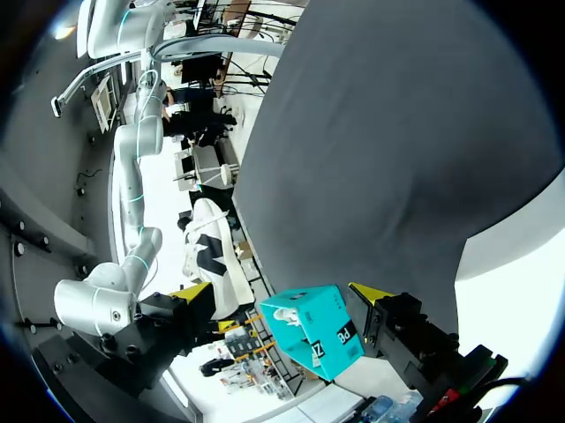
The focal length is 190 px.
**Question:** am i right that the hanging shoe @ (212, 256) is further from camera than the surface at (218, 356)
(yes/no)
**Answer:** no

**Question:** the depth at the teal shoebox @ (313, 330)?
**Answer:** 436mm

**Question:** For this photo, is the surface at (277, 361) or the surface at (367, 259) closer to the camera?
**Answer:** the surface at (367, 259)

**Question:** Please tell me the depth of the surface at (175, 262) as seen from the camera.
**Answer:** 2848mm

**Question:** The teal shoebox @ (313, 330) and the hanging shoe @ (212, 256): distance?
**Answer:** 340mm

